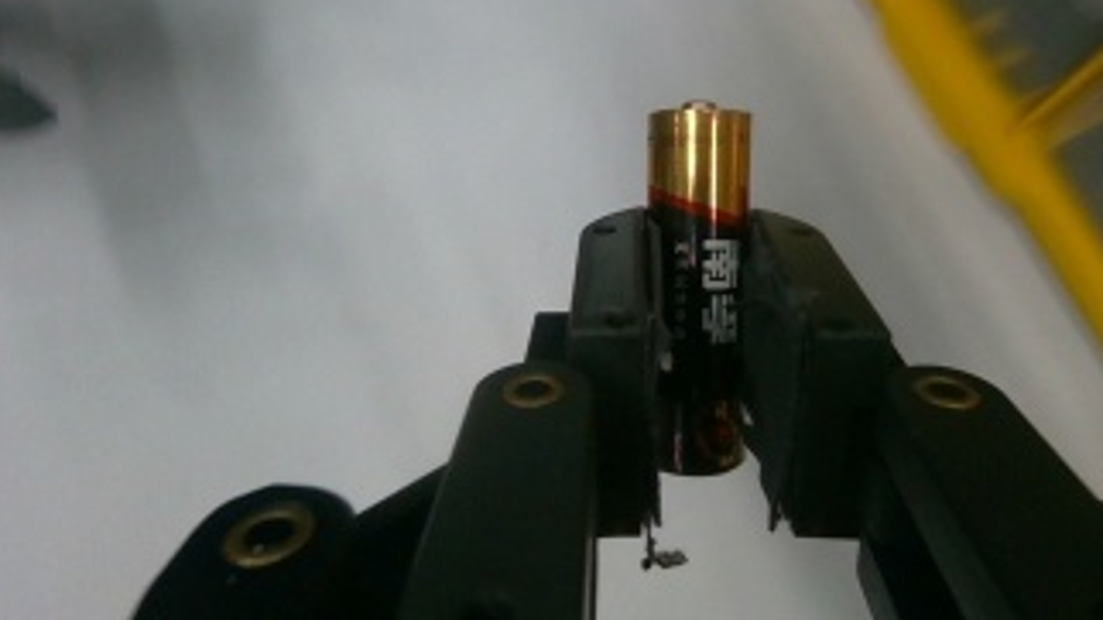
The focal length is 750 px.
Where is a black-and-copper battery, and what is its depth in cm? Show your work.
Pixel: (700, 131)
Endpoints: (698, 104), (698, 474)
Span in pixels = 474 - 104 = 370 px
Real span ≈ 4.9 cm
Distance from the camera = focal length × real span / span in pixels = 750 × 4.9 / 370 = 9.9 cm
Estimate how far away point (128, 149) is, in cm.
28.0
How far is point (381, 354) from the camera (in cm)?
25.8
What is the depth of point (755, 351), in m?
0.09
